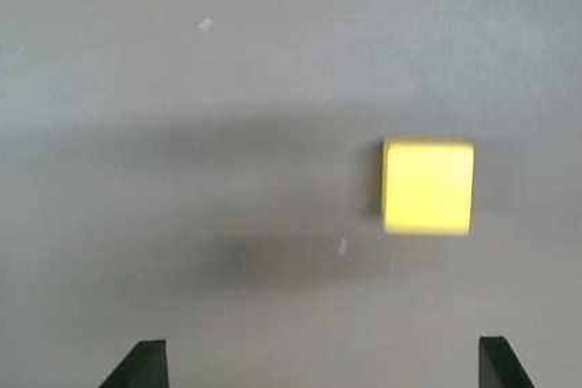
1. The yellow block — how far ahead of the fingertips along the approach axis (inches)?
5.7 inches
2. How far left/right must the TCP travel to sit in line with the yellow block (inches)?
Right 2.0 inches
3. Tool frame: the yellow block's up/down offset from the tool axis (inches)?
Up 1.3 inches
